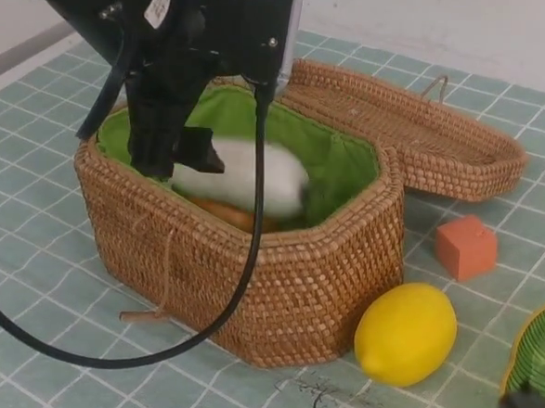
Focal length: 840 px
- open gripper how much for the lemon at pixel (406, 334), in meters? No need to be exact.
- 0.08 m
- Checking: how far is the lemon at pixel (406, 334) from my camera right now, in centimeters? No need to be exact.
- 59 cm
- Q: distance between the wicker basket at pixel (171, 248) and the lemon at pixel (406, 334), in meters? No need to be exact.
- 0.18 m
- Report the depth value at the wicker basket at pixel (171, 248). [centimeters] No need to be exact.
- 63 cm
